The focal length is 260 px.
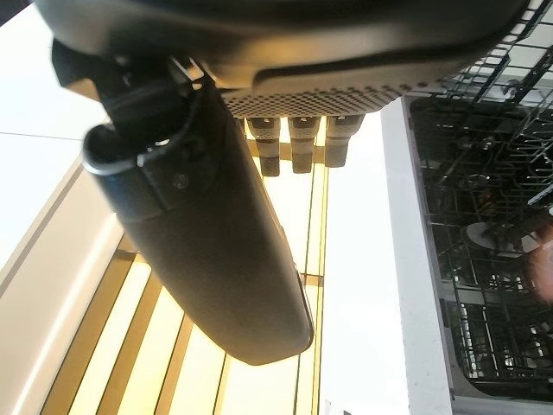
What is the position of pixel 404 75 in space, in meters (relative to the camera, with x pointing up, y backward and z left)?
(0.029, -0.054, -0.026)

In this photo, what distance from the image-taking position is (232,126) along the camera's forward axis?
0.199 ft

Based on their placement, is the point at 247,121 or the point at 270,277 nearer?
the point at 270,277

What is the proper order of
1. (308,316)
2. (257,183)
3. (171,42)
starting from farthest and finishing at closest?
1. (308,316)
2. (257,183)
3. (171,42)

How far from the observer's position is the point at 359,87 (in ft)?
0.20

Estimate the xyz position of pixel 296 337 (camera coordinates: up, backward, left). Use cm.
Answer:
(-4.3, -9.4, -0.8)

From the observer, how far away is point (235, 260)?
6.7 cm

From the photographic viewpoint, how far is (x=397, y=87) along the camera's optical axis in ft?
0.20

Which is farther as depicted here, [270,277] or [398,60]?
[270,277]

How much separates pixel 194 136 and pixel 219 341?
64mm

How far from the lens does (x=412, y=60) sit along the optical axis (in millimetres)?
48

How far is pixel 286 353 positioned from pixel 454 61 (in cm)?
9.6

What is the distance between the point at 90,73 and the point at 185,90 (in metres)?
0.02

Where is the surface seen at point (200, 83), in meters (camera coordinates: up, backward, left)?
(0.028, -0.055, 0.016)

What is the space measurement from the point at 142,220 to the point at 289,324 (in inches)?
2.31

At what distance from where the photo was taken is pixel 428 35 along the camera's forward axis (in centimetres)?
4.3

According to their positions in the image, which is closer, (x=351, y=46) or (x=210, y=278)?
(x=351, y=46)

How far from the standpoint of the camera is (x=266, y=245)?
0.231ft

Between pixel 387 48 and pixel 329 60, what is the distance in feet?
0.03

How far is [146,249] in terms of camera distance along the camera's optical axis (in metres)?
0.06

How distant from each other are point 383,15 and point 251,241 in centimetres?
5.2

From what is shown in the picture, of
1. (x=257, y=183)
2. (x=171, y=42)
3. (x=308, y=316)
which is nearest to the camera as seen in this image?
(x=171, y=42)

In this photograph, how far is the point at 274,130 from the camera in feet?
0.41
